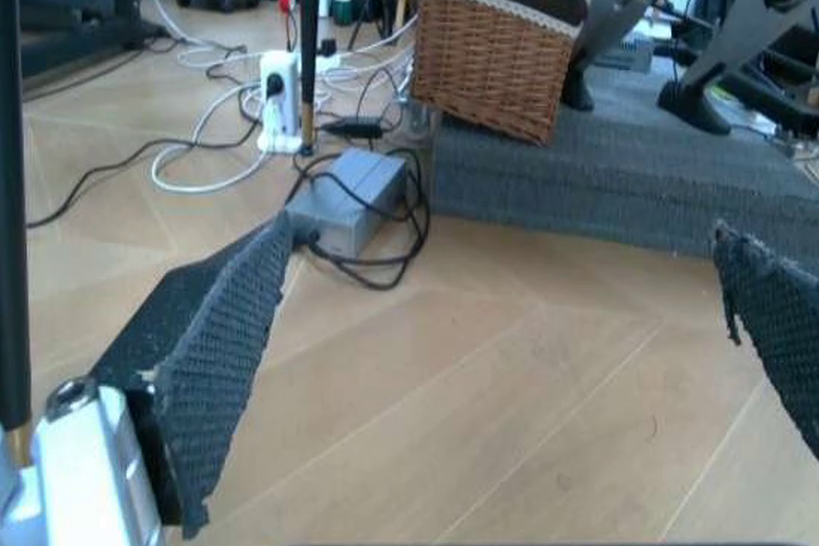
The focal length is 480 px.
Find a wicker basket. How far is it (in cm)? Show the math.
Pixel: (490, 54)
Opposite edges: (416, 40), (562, 83)
Apparent size = √((562 - 416)² + (83 - 40)²) = 152 px
True size ≈ 28.2 cm
Depth = focal length · true size / apparent size = 480 · 28.2 / 152 = 89.1 cm
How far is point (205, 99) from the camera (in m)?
1.299
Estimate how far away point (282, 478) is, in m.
0.496
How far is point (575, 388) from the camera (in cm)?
63.1
